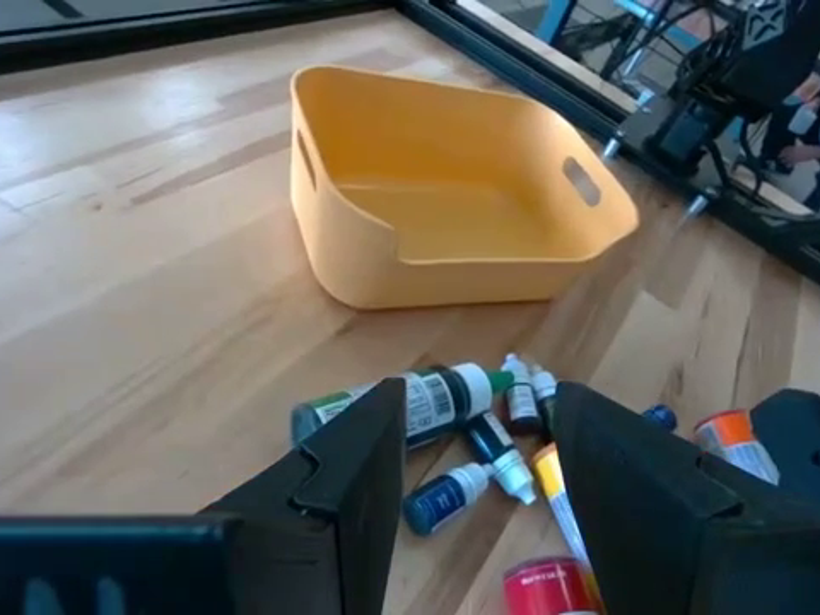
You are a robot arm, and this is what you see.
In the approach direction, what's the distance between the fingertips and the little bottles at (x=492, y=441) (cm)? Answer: 14.3 centimeters
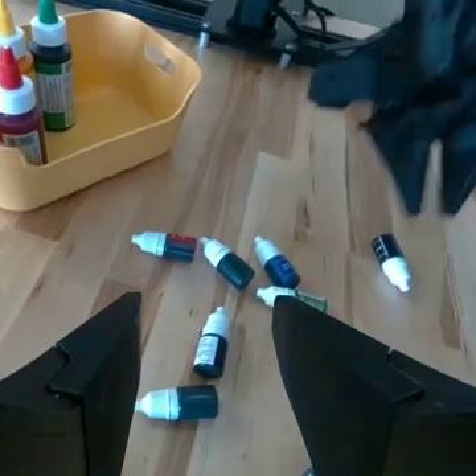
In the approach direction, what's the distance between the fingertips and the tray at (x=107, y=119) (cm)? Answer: 34.8 centimeters
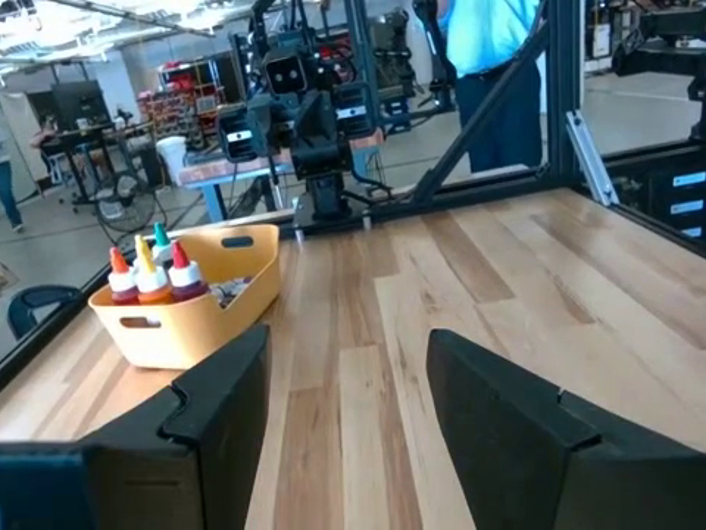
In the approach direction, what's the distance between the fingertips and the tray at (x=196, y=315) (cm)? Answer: 29.6 centimeters
